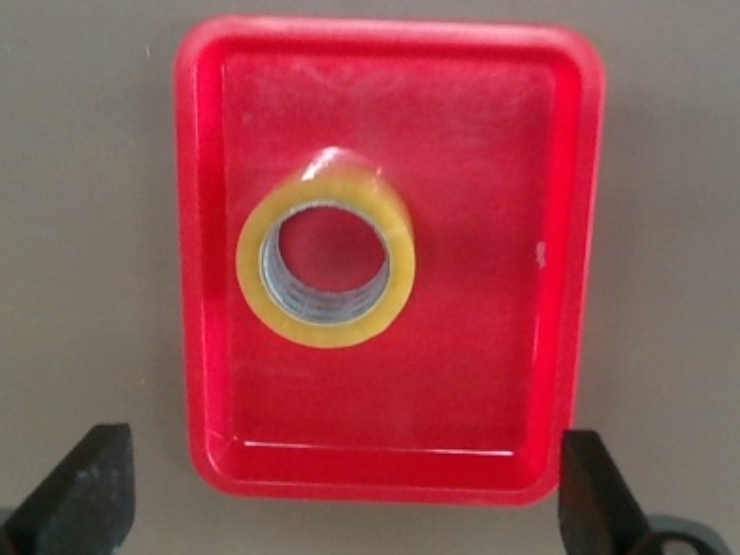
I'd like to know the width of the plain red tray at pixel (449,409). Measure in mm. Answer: 269 millimetres
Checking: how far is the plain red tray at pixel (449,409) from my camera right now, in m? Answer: Its depth is about 0.534 metres.
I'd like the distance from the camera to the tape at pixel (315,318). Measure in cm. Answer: Close to 47.1 centimetres.
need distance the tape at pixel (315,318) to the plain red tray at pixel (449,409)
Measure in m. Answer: Around 0.135 metres.
